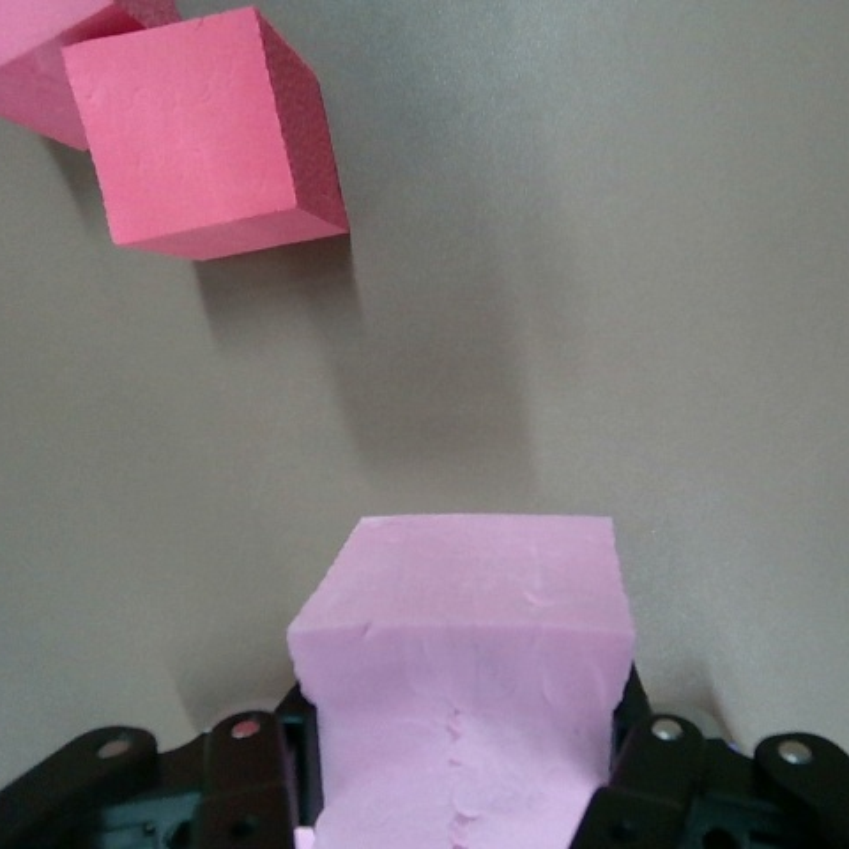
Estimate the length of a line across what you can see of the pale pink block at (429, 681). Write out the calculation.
Physical size ≈ 5.7 cm
Edge pixels: (301, 681), (625, 681)
Apparent size = 625 - 301 = 324 px
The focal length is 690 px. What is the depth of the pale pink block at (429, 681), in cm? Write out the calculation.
Distance from the camera = focal length · physical size / apparent size = 690 · 5.7 / 324 = 12.1 cm
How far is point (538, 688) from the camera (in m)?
0.12
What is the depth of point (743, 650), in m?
0.29
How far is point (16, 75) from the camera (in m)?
0.21
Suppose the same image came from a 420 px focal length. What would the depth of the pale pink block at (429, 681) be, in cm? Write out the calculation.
Distance from the camera = focal length · physical size / apparent size = 420 · 5.7 / 324 = 7.4 cm
